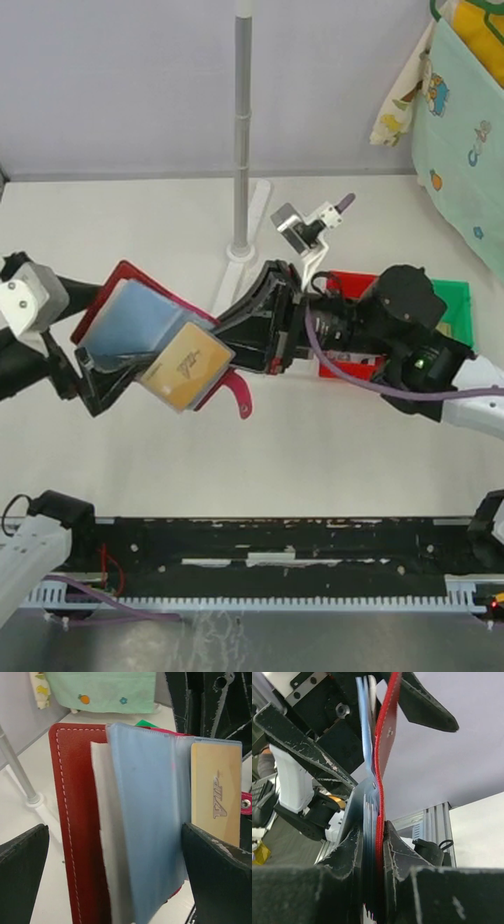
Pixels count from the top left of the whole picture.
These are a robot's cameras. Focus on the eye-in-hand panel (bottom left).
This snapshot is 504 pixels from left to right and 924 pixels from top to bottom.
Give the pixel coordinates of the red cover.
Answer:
[72,829]

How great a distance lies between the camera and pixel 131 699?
29.38 inches

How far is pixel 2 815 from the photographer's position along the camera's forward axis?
2.095 ft

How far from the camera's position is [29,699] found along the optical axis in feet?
2.44

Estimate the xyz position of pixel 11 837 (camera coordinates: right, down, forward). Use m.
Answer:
(-0.310, 0.107, 0.599)

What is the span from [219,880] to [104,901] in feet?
0.19

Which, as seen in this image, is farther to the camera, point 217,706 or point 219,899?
point 217,706

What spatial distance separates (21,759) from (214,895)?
793 millimetres

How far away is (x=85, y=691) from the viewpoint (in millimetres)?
742

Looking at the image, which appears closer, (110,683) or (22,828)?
(22,828)

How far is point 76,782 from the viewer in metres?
0.11

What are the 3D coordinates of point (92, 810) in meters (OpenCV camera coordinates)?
(-0.017, 0.007, 0.116)

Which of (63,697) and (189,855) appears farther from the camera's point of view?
(63,697)

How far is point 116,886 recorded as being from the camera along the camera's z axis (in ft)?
0.34

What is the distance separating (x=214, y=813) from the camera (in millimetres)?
149

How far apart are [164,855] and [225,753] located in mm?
83

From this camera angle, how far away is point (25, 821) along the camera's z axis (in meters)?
0.62

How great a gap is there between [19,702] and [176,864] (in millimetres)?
778
